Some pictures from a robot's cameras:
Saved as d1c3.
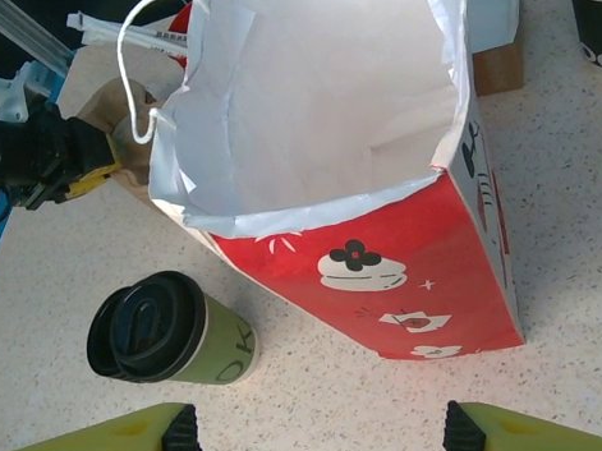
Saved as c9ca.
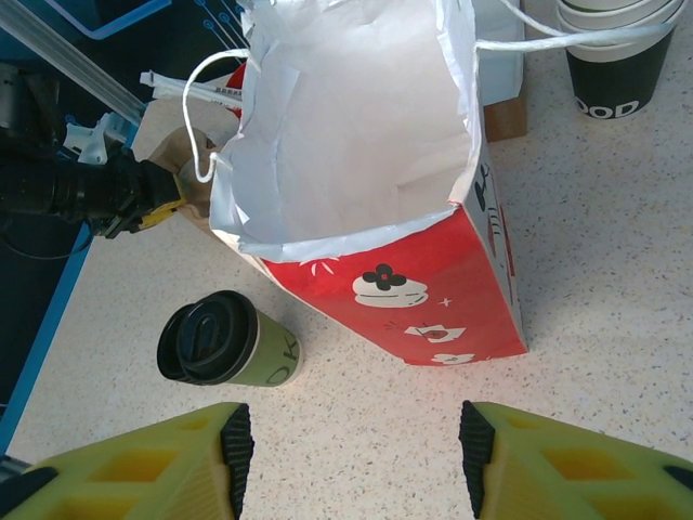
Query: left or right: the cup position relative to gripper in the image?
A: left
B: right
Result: A
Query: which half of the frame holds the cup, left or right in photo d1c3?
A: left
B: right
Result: A
